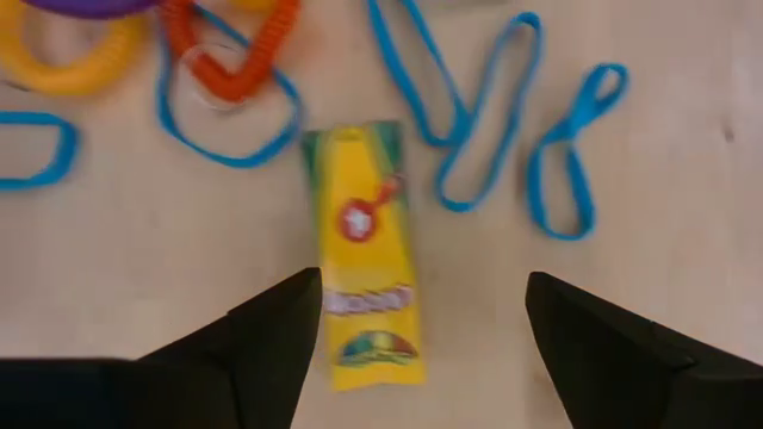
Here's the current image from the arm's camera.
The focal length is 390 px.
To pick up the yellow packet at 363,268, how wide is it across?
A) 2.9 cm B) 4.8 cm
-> A
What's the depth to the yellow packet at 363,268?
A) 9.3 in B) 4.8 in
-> B
